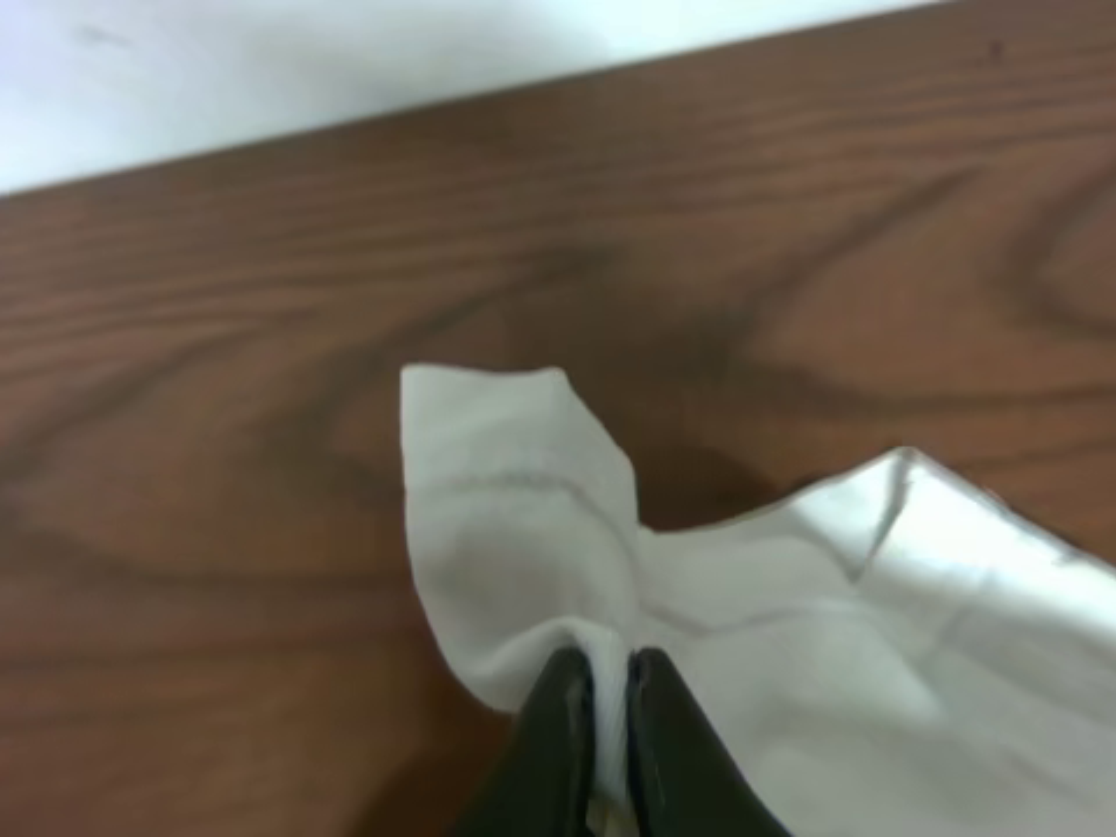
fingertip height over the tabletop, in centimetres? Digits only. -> 8.6
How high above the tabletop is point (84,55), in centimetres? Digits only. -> 4.0
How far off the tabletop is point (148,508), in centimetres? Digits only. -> 0.0
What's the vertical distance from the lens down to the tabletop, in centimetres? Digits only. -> 18.7
